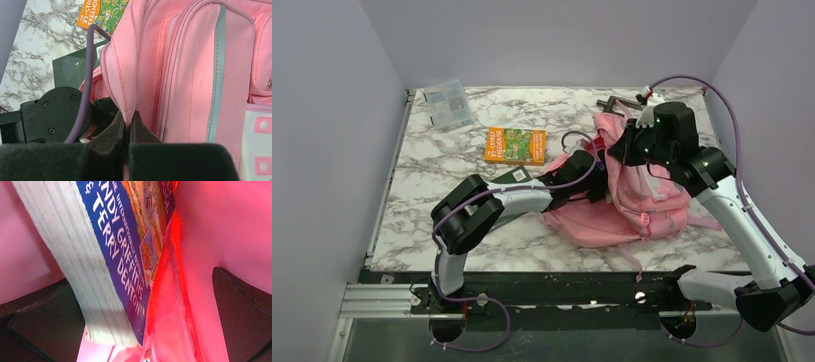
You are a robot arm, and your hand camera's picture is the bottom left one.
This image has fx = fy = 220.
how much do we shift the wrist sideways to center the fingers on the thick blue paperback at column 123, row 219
1.4 cm to the left
